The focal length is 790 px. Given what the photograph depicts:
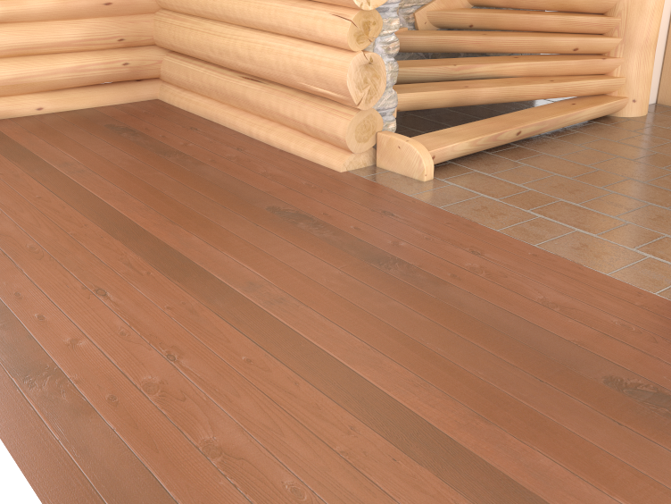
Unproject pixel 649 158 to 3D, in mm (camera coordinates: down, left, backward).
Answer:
(-768, -2579, -6391)

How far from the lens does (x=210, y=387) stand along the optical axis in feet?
10.8

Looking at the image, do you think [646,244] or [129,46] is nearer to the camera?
[646,244]

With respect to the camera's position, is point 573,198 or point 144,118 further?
point 144,118

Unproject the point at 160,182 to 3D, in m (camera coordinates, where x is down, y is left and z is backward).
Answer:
(-0.49, 1.25, -5.74)

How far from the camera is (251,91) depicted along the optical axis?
22.5 feet

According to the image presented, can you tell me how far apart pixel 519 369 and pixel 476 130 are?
3.34 m

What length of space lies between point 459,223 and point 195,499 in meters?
2.85

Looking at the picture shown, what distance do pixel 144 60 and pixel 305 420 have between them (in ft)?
19.0

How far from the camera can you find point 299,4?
6.09 m

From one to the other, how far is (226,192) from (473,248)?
1856 mm

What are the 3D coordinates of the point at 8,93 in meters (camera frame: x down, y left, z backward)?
(-1.44, 2.96, -7.39)

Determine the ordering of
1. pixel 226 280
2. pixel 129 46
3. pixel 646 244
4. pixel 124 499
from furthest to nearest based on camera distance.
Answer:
pixel 129 46 → pixel 646 244 → pixel 226 280 → pixel 124 499

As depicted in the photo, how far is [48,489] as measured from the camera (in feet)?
8.96

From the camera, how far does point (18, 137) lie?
682 centimetres

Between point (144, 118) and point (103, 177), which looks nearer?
point (103, 177)

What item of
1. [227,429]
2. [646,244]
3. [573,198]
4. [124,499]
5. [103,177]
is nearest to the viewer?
[124,499]

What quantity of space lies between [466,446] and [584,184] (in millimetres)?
3373

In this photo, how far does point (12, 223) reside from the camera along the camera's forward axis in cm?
499

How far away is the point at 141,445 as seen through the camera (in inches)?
116

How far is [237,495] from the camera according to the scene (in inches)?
106

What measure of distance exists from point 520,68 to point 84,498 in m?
5.80

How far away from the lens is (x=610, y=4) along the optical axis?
7437 millimetres
